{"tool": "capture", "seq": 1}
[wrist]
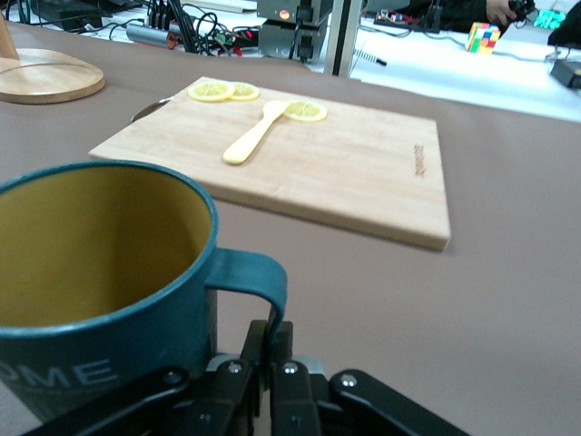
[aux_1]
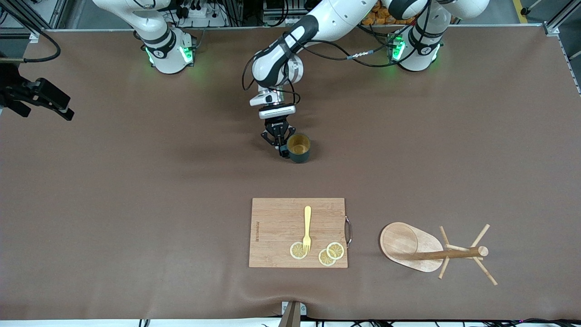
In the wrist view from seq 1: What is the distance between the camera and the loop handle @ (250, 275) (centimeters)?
11.5

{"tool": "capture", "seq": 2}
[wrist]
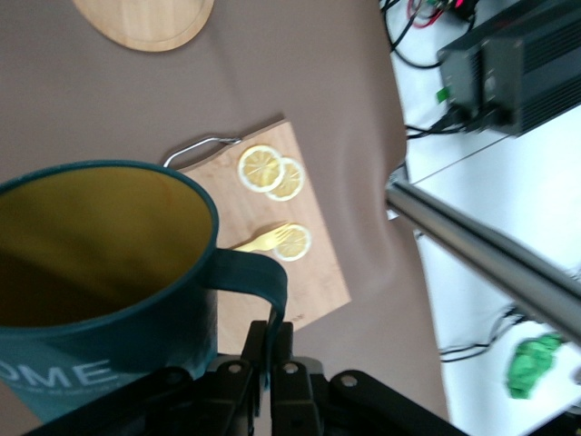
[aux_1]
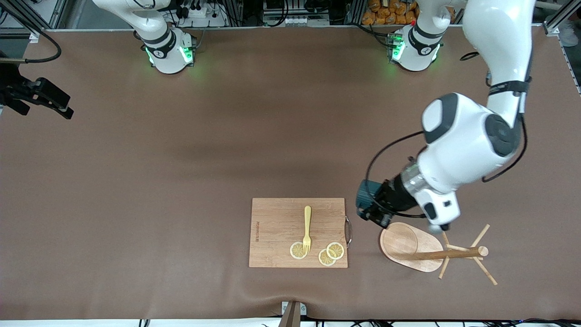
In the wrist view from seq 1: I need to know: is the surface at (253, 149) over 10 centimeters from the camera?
Yes

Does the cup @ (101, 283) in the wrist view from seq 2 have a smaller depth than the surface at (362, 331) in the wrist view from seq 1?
Yes

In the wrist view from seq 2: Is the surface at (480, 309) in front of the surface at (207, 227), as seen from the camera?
No

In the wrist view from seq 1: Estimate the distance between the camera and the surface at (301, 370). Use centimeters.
11.8

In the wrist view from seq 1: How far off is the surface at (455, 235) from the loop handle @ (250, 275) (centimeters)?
24.4

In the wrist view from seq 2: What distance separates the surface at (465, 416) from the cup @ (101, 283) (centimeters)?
114.5

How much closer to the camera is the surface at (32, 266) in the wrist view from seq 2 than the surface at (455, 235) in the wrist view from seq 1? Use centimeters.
17.4

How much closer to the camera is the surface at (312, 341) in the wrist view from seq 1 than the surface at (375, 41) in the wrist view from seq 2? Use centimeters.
22.1

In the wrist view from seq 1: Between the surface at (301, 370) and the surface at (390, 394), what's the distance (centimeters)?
3.0

